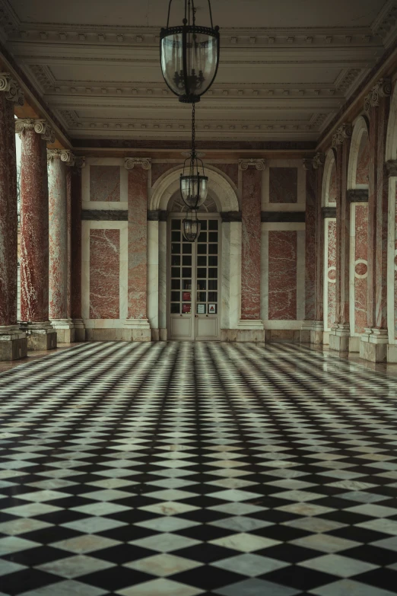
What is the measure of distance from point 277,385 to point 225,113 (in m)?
10.8

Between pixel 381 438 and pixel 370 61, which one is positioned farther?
pixel 370 61

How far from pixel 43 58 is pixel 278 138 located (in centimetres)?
909

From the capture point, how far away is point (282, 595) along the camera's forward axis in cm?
302

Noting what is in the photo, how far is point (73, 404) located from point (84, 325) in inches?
558

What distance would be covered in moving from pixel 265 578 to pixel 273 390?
7405 mm

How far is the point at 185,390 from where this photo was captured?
10.4 m

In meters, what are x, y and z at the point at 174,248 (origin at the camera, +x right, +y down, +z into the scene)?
(-0.75, -1.55, 23.69)

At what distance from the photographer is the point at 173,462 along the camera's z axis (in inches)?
224

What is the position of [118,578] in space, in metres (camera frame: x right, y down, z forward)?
(-0.34, 1.19, 3.21)

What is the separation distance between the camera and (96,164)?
23188mm

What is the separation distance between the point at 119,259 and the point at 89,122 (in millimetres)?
4210

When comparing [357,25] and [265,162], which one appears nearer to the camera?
[357,25]

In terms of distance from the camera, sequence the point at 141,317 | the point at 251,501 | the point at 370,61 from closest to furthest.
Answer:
the point at 251,501 → the point at 370,61 → the point at 141,317

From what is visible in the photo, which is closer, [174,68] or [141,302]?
[174,68]

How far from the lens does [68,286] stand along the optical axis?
74.2ft

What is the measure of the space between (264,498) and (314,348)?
51.7 feet

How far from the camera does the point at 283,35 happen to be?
14344 millimetres

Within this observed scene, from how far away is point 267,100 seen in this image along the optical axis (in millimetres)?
18531

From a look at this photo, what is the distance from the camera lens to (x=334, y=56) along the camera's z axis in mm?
15109

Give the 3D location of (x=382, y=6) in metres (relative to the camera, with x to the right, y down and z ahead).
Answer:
(3.15, -4.99, 12.97)

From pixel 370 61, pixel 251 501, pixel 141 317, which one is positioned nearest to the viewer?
pixel 251 501

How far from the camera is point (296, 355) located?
17.3m
